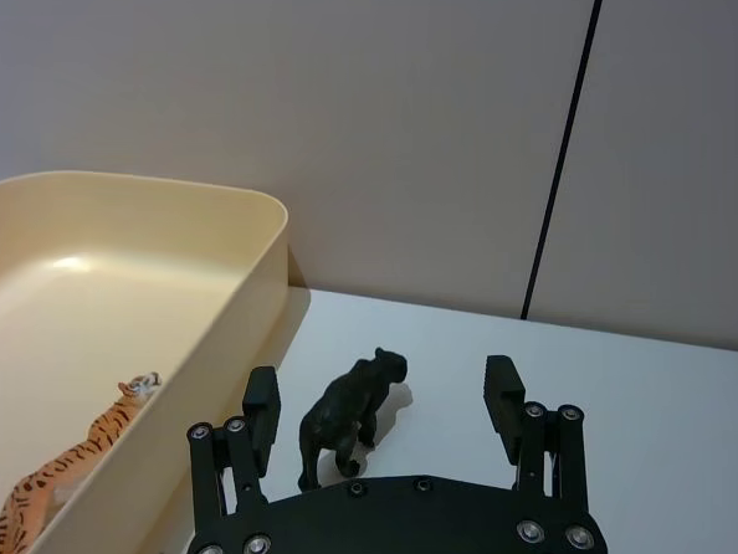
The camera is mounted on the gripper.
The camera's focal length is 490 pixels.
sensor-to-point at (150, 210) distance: 40.8 cm.
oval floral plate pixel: Can't see any oval floral plate.
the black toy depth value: 24.4 cm.
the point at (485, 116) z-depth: 32.8 cm.
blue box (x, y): No blue box in this image.
